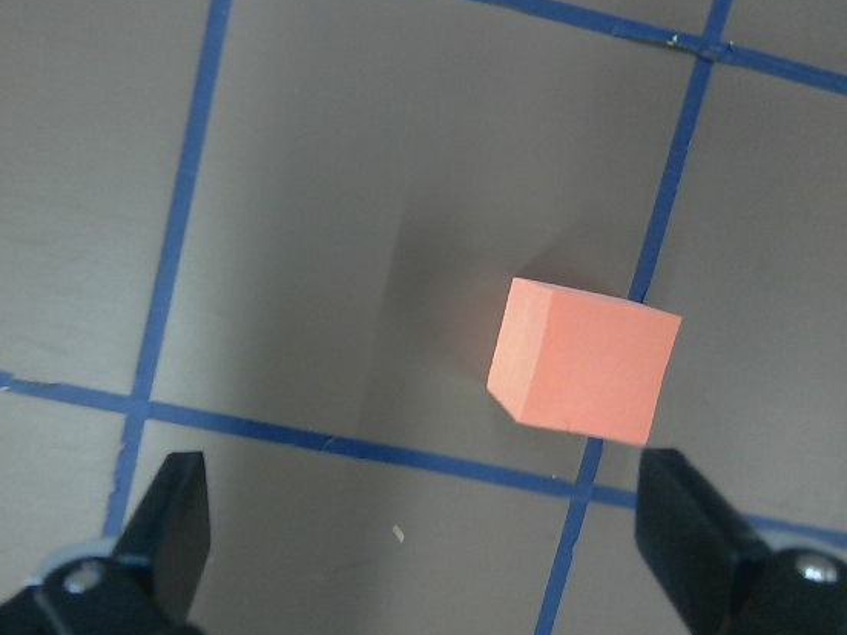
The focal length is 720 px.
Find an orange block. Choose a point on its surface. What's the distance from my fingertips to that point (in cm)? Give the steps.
Where the fingertips would meet: pixel (420, 469), depth ≈ 15.9 cm
Orange block: pixel (582, 358), depth ≈ 32.4 cm
Ahead = object depth - fingertip depth = 32.4 - 15.9 = 16.5 cm
Right of the fingertips ≈ 8.5 cm
Down from the fingertips ≈ -1.0 cm
Straight-line distance = √(ahead² + right² + down²) = √(16.5² + 8.5² + (-1.0)²) = 18.6 cm
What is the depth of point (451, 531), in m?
0.393
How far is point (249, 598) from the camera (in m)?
0.390
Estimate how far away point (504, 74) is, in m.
0.362
